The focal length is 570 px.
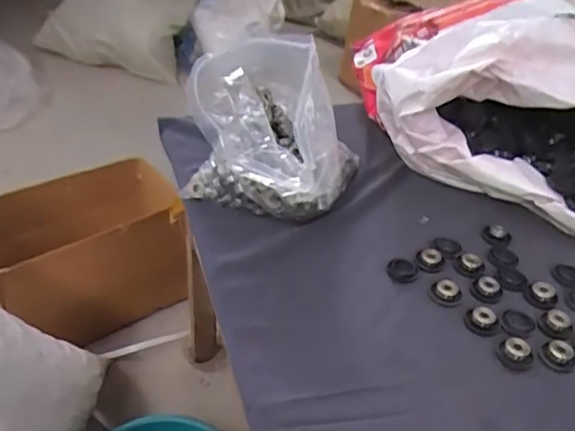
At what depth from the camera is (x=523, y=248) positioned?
2.165 ft

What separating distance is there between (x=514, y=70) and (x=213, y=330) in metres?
0.68

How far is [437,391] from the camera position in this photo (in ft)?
1.62

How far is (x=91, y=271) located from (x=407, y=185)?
58.2 centimetres

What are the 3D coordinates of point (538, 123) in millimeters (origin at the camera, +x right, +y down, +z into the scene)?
(341, -126, 777)

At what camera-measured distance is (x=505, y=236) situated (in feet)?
2.21

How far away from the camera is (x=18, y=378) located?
0.73 metres

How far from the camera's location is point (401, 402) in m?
0.49

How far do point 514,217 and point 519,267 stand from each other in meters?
0.10

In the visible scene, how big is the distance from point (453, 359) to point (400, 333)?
0.05 meters

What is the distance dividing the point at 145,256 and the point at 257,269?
51.1 cm

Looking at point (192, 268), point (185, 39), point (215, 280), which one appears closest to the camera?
point (215, 280)

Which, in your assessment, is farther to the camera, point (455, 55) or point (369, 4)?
point (369, 4)

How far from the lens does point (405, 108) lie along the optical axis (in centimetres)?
67.3

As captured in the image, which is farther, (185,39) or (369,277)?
(185,39)

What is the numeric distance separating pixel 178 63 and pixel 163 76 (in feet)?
0.64

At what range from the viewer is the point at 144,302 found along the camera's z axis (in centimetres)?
110.4

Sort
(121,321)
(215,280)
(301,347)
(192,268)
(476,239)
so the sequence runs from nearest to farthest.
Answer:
1. (301,347)
2. (215,280)
3. (476,239)
4. (192,268)
5. (121,321)

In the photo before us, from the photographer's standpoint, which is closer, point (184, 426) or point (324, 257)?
point (324, 257)

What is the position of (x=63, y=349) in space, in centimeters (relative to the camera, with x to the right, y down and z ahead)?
(-34.3, 20.5, 87.5)

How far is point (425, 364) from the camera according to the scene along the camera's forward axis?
518 millimetres

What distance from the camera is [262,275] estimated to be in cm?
58.5

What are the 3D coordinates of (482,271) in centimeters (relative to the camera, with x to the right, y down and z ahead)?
(21.1, 6.1, 61.9)
